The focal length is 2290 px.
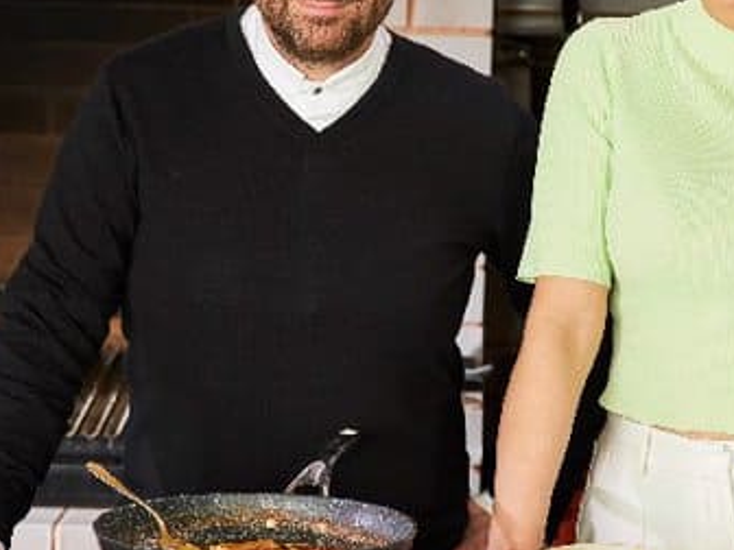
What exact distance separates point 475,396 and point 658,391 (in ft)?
4.53

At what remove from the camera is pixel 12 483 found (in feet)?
8.21

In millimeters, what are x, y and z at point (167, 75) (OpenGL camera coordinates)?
(-239, 239, -2743)

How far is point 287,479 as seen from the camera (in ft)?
8.80

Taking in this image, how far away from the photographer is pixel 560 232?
8.05ft

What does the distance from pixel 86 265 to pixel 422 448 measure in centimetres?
45

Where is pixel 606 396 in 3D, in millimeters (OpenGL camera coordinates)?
(265, -134, -2536)

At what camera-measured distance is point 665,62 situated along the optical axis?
8.12 feet

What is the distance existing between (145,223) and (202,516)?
545 millimetres

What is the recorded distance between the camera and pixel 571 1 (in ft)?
14.5

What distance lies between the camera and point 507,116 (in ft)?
9.13

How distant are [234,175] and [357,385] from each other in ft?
0.93

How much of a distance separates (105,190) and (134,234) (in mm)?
63

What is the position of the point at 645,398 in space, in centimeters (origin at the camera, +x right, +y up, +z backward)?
(30, -13, -248)

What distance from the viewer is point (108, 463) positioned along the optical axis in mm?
3778

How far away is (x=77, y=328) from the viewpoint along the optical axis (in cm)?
266

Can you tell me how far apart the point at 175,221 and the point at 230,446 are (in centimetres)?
27

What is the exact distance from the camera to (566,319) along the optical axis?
8.06ft
